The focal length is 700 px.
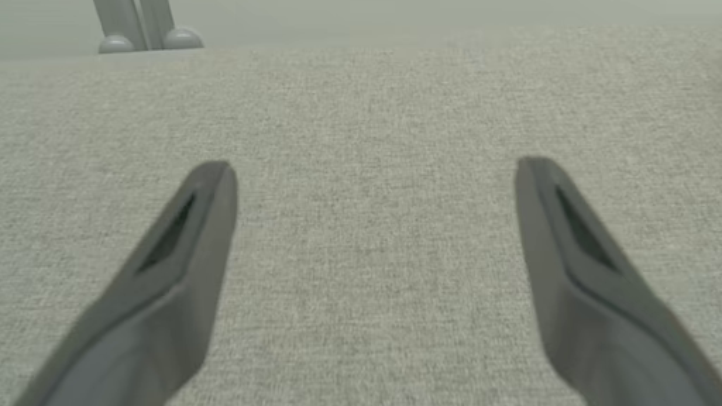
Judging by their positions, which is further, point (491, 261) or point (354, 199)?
point (354, 199)

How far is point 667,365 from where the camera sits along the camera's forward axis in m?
0.074

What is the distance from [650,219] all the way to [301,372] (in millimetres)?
137

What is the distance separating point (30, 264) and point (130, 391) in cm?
20.3

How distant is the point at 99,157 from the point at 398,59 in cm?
16.6

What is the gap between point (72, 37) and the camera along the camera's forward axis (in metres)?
0.722

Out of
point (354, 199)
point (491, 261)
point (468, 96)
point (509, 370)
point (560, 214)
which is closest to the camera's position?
point (560, 214)

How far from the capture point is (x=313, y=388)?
20.7 centimetres

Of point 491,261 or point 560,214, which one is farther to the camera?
point 491,261

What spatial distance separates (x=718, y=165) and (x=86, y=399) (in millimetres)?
270

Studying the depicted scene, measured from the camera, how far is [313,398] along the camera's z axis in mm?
205

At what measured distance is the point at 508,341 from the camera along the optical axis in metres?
0.217

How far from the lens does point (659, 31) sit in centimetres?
38.4

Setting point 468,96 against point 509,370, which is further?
point 468,96

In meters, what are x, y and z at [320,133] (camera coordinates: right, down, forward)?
(-0.018, -0.031, 0.311)

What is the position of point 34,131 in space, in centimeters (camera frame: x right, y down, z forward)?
(-15.5, -3.4, 32.6)

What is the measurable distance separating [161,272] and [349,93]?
0.265 m

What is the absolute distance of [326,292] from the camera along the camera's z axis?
0.234m

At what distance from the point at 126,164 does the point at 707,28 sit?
0.317 m

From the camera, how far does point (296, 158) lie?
295mm

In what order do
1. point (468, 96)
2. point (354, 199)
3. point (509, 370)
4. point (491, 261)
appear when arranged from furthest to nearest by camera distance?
point (468, 96), point (354, 199), point (491, 261), point (509, 370)

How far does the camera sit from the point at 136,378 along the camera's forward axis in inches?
2.98

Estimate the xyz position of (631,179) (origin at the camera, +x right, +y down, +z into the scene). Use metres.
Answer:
(0.105, -0.009, 0.273)
